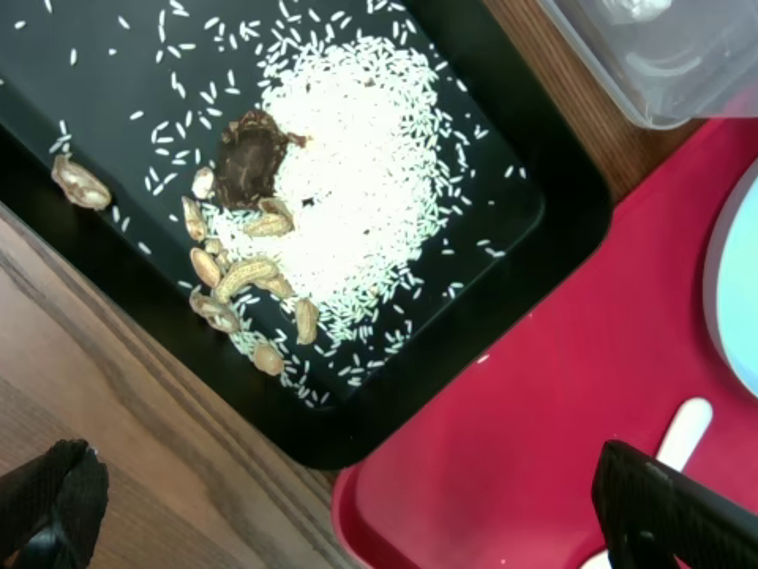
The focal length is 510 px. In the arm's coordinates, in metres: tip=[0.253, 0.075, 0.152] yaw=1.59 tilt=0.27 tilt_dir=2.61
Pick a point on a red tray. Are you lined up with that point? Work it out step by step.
Red tray: pixel (466, 497)
Going straight down, the gripper lands at: (300, 283)
Error right in the image ≈ 0.094 m
Error up in the image ≈ -0.133 m
Image right, in the arm's axes = (cos(yaw), sin(yaw)) = (cos(1.59), sin(1.59)) = (-0.019, 1.000)
Image up, in the arm's axes = (-sin(yaw), cos(yaw)) = (-1.000, -0.019)
Move = error right * image right + error up * image up = 0.094 * (-0.019, 1.000) + (-0.133) * (-1.000, -0.019) = (0.131, 0.097) m
Goal = tip + move = (0.253, 0.075) + (0.131, 0.097) = (0.384, 0.172) m
Length of the move = sqrt(0.131^2 + 0.097^2) = 0.163 m
Lined up (within 0.02 m)? 0.163 >= 0.02, so no
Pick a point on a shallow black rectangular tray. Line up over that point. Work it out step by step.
Shallow black rectangular tray: pixel (329, 435)
Going straight down, the gripper lands at: (300, 283)
Error right in the image ≈ 0.013 m
Error up in the image ≈ -0.076 m
Image right, in the arm's axes = (cos(yaw), sin(yaw)) = (cos(1.59), sin(1.59)) = (-0.019, 1.000)
Image up, in the arm's axes = (-sin(yaw), cos(yaw)) = (-1.000, -0.019)
Move = error right * image right + error up * image up = 0.013 * (-0.019, 1.000) + (-0.076) * (-1.000, -0.019) = (0.076, 0.014) m
Goal = tip + move = (0.253, 0.075) + (0.076, 0.014) = (0.329, 0.089) m
Length of the move = sqrt(0.076^2 + 0.014^2) = 0.077 m
Already lined up (within 0.02 m)? 0.077 >= 0.02, so no
